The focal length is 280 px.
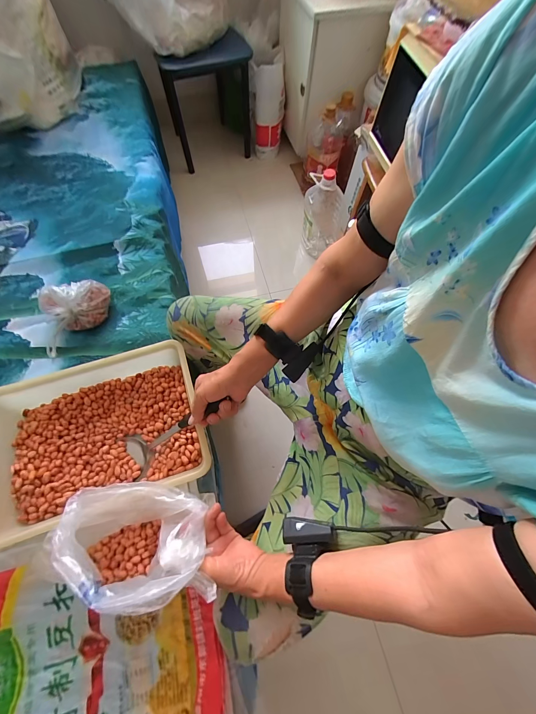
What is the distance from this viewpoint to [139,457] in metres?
0.540

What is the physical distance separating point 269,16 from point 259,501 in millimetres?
1917

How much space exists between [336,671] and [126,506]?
140.2 centimetres

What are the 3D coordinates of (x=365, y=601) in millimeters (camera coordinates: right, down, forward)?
(102, 256, 288)

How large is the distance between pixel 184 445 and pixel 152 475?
0.253 ft

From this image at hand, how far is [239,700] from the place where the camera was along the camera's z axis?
0.431 metres

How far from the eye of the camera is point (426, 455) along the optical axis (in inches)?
11.47

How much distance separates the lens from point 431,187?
8.19 inches

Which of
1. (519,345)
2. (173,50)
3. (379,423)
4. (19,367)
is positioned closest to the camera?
(519,345)

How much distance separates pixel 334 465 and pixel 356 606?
0.172m

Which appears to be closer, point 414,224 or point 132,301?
point 414,224

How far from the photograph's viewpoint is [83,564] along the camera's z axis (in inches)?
13.65

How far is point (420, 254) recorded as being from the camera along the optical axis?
0.795ft

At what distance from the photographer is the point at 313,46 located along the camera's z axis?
106.8cm

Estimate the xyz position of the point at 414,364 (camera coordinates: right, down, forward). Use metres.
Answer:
(0.149, 0.008, 0.281)

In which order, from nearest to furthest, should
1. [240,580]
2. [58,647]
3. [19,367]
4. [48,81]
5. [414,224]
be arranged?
[414,224] < [240,580] < [58,647] < [19,367] < [48,81]

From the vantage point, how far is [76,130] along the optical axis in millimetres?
928

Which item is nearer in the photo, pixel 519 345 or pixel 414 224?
pixel 519 345

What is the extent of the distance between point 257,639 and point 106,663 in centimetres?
28.1

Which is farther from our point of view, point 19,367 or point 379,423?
point 19,367

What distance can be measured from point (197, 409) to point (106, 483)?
9.69 inches

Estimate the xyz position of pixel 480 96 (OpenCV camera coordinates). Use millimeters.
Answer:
(127, -156, 165)

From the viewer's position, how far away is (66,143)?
2.954 ft
